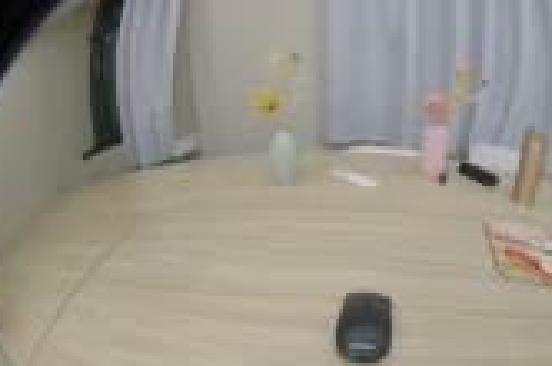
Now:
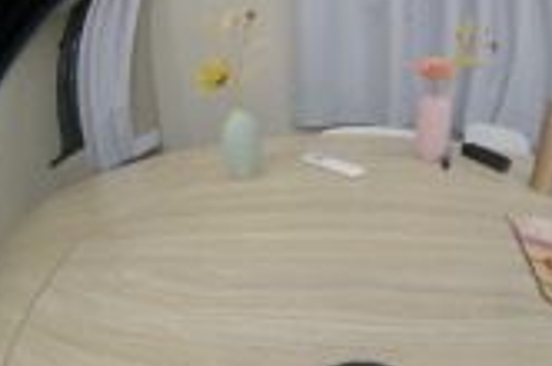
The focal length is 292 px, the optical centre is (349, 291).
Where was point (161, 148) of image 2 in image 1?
[198, 152]
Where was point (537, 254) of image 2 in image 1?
[500, 245]
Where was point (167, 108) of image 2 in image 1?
[205, 115]
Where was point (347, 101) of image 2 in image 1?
[367, 121]
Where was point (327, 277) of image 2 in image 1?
[348, 251]
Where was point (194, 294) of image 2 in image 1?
[258, 257]
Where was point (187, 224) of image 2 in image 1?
[245, 214]
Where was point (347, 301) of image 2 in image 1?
[361, 264]
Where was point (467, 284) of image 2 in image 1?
[441, 260]
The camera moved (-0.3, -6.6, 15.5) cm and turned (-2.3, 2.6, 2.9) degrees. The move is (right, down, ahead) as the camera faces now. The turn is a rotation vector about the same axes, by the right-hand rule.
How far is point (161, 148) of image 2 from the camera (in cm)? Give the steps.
Same point in image 1: (198, 152)
Lens distortion: too large to triangulate
Depth ≈ 104.1 cm
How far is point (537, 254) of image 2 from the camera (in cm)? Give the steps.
Same point in image 1: (500, 245)
Lens distortion: too large to triangulate
Depth ≈ 32.9 cm
